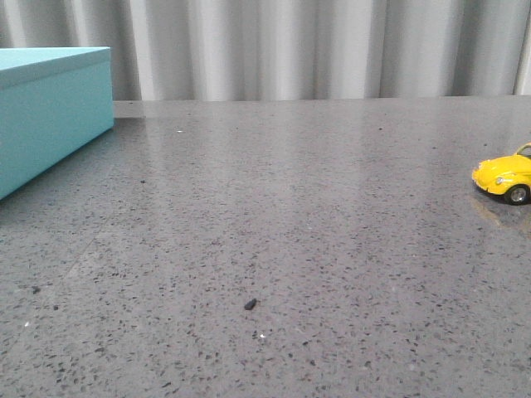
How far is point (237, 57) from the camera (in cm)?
73.0
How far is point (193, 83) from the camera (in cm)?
80.0
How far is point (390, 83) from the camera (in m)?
0.78
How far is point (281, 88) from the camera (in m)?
0.72
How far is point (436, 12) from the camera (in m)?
0.68
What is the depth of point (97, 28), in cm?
69.7
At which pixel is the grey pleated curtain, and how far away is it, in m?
(163, 50), 0.715 m
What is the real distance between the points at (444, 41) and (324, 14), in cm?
21.5
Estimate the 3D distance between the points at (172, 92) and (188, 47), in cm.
9.8
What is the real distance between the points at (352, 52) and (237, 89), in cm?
21.1
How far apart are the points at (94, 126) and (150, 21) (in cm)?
28.0
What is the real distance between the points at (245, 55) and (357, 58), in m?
0.20
